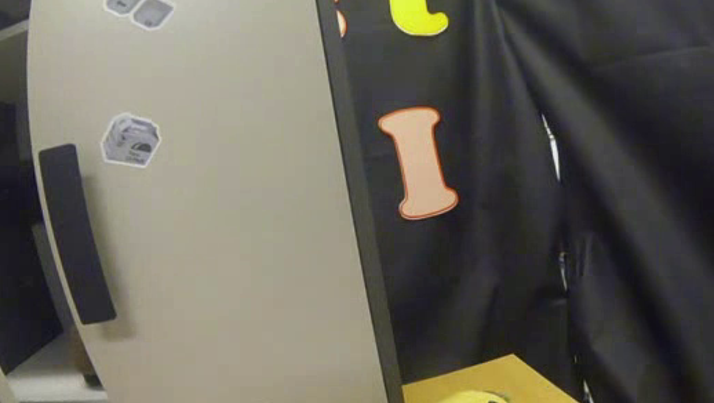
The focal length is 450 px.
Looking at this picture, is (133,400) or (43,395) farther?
(43,395)

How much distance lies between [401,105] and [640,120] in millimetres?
580

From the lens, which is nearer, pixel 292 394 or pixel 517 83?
pixel 292 394

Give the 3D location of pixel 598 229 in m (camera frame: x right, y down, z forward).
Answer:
(0.590, 0.070, 0.953)

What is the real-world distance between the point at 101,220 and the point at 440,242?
0.93 metres

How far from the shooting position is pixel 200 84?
31.7 cm

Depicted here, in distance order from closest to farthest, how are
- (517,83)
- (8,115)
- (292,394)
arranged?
(292,394), (8,115), (517,83)

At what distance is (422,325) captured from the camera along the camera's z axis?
1105 mm

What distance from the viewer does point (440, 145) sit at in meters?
1.13

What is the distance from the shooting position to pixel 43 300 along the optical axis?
57.0 cm

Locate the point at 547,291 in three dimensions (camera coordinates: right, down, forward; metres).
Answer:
(0.509, 0.268, 1.067)

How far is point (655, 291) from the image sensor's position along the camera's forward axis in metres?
0.75

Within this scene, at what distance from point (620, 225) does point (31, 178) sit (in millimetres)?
1170

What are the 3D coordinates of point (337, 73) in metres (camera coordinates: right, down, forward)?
(-0.017, -0.120, 0.348)

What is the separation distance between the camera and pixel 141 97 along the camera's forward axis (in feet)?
0.99

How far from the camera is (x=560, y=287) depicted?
105.5 cm

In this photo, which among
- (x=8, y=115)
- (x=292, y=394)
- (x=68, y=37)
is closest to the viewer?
(x=68, y=37)

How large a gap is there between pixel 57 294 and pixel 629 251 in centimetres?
113.6

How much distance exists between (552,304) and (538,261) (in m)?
0.14

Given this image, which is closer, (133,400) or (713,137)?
(133,400)

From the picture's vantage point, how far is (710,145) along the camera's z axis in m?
0.60

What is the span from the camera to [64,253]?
10.38 inches

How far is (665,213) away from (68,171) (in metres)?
0.95
